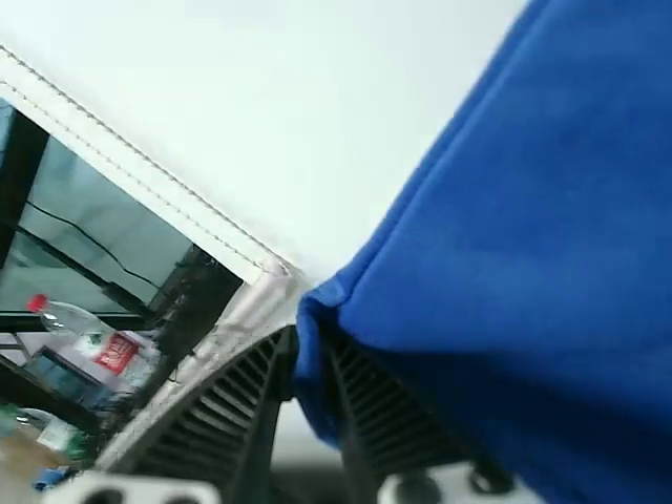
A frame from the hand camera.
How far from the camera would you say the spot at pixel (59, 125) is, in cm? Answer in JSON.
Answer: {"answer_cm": 50.9}
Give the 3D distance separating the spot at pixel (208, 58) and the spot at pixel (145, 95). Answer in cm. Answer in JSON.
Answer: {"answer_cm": 9.3}
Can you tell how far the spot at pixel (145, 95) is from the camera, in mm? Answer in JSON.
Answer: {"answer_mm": 458}
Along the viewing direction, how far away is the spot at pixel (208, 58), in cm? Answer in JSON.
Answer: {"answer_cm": 40.5}
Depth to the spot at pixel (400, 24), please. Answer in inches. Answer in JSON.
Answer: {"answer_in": 12.8}
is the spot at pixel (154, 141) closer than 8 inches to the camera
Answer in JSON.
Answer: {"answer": false}
